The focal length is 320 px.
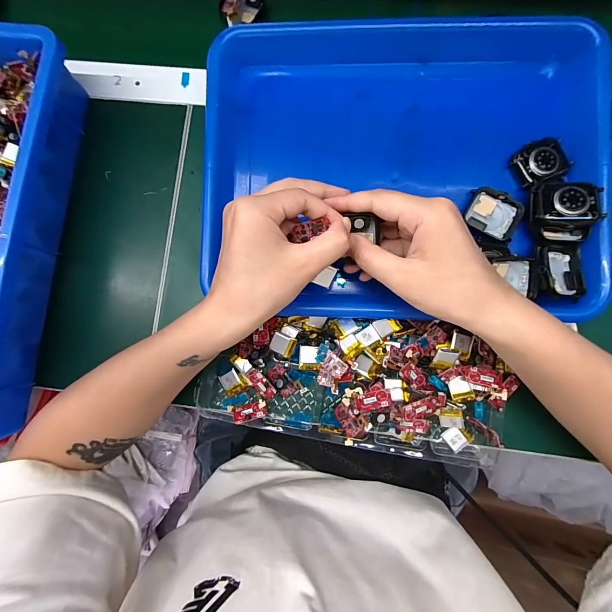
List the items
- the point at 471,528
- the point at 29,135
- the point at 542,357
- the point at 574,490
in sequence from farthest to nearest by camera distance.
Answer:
the point at 574,490 > the point at 471,528 > the point at 29,135 > the point at 542,357

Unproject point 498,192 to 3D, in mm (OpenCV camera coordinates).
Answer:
(163, -96, 273)

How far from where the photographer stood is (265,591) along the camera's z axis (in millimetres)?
206

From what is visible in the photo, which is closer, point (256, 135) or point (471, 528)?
point (256, 135)

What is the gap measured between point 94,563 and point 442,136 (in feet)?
1.389

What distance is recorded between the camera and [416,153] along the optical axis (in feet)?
0.948

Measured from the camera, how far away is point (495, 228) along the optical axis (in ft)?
0.908

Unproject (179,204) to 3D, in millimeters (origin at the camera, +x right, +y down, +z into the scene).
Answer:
(-126, -101, 323)

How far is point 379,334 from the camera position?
280 mm

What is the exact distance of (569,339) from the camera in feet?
0.692

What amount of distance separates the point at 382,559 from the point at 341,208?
27.4 cm

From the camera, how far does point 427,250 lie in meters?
0.207

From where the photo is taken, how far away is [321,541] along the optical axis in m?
0.263

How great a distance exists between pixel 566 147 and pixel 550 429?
23.6cm

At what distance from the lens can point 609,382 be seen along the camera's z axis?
0.211 metres

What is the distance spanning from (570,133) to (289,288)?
276 mm

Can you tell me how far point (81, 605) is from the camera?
0.633 feet

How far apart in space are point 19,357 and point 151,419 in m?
0.133

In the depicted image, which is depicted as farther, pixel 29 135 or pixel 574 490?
pixel 574 490

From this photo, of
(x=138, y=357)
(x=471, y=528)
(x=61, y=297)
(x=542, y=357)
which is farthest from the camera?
(x=471, y=528)

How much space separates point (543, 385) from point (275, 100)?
12.70 inches

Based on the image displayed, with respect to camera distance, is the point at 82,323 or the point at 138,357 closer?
the point at 138,357

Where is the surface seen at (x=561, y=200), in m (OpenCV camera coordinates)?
(0.199, -0.083, 0.253)
